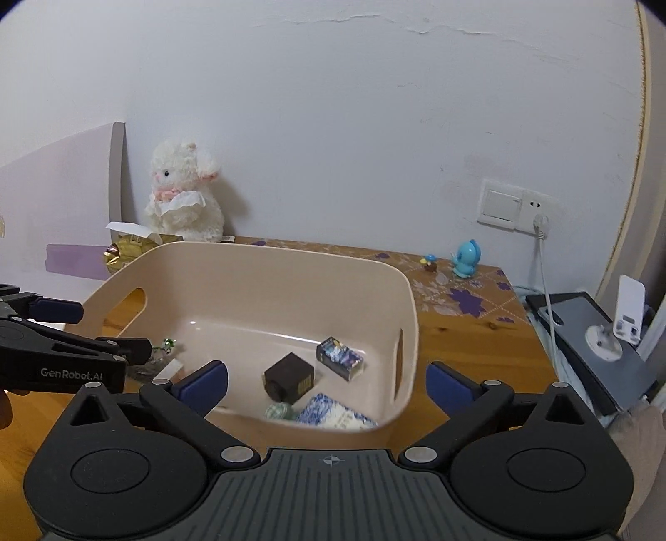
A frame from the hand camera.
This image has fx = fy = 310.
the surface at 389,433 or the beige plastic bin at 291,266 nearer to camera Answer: The surface at 389,433.
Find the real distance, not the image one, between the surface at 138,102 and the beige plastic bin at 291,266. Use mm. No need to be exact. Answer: 580 mm.
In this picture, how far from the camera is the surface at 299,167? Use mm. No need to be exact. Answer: 556 mm.
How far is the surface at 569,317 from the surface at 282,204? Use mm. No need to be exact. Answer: 630 mm.
